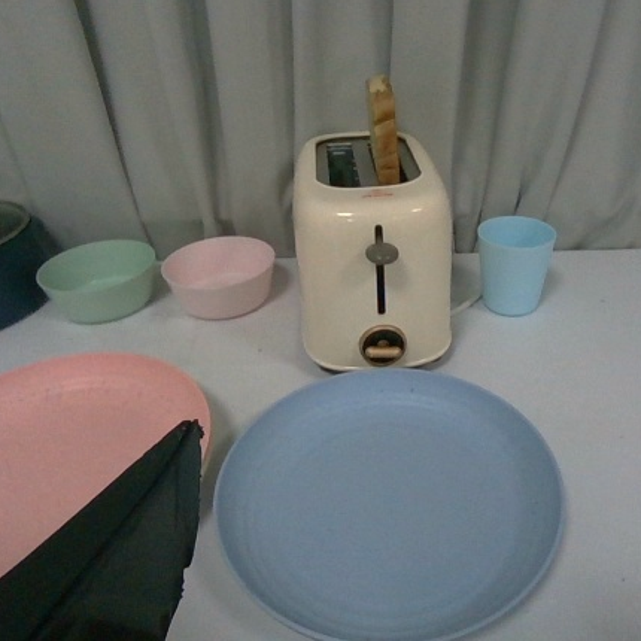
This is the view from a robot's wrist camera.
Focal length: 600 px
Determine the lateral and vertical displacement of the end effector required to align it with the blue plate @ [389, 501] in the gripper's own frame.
0.4 centimeters to the right / 25.6 centimeters down
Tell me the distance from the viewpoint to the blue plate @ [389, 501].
approx. 40.3 centimeters
